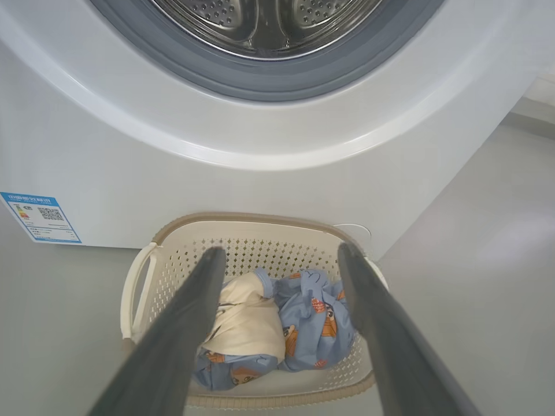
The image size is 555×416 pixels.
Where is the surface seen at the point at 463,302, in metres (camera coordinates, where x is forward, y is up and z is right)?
(0.538, -0.182, 0.357)

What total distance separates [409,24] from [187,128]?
23.1cm

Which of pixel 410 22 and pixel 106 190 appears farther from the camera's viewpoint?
pixel 106 190

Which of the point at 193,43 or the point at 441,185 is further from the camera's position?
the point at 441,185

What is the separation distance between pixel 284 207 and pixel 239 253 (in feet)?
0.36

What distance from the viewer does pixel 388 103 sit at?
0.961ft

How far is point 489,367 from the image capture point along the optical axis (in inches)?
18.32

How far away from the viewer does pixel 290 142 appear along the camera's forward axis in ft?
1.08

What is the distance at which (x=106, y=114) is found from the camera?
0.903 ft

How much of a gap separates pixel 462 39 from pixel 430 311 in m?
0.45

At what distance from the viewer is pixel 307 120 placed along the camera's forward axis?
0.31 metres

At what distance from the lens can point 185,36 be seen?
25.0 centimetres

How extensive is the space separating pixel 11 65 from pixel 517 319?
82.1 cm

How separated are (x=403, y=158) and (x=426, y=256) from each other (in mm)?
341

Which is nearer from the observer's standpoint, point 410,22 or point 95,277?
point 410,22

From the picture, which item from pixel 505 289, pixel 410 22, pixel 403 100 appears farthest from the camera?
pixel 505 289

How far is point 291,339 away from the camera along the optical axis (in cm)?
37.0

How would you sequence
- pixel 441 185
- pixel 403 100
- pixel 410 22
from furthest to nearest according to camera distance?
pixel 441 185, pixel 403 100, pixel 410 22

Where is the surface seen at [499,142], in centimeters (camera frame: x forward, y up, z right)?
(99.7, 23.9, 80.9)

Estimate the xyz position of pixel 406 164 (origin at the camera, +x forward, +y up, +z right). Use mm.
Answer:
(348, 53, 159)

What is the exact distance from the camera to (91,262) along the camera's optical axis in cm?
44.7

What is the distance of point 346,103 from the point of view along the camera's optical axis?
29.4 centimetres

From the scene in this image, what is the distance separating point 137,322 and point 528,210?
98.2cm
